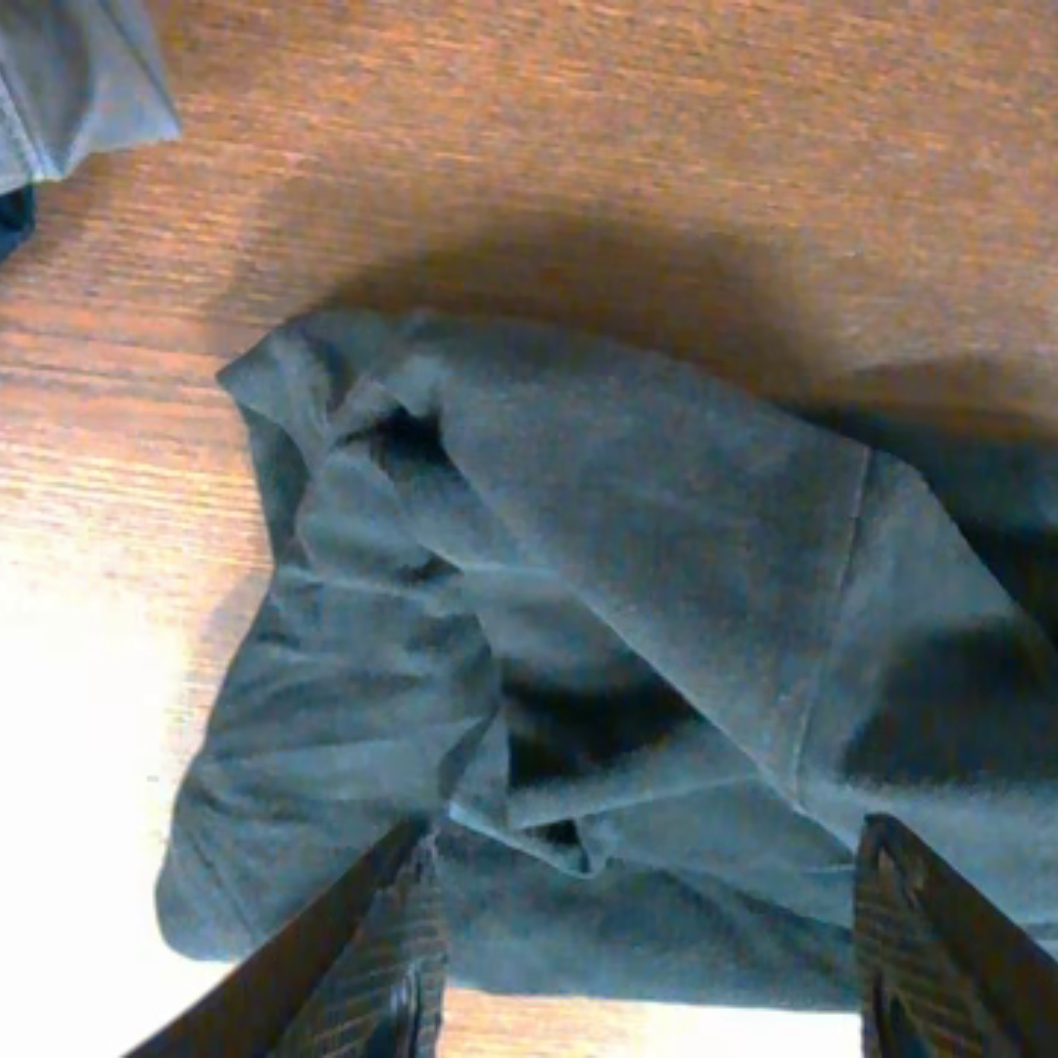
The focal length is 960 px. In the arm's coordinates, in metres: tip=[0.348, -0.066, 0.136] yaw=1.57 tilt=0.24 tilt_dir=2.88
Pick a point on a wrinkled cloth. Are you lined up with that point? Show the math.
Wrinkled cloth: at (674, 621)
Going straight down, the gripper lands at: (623, 603)
Gap right in the image ≈ 0.010 m
Gap up in the image ≈ -0.003 m
Image right, in the arm's axes = (cos(yaw), sin(yaw)) = (cos(1.57), sin(1.57)) = (0.001, 1.000)
Image up, in the arm's axes = (-sin(yaw), cos(yaw)) = (-1.000, 0.001)
Move = gap right × image right + gap up × image up = 0.010 × (0.001, 1.000) + (-0.003) × (-1.000, 0.001) = (0.003, 0.010) m
Goal = tip + move = (0.348, -0.066) + (0.003, 0.010) = (0.351, -0.056) m
Length of the move = √(0.003² + 0.010²) = 0.010 m
Lined up (within 0.02 m)? 0.010 < 0.02, so yes
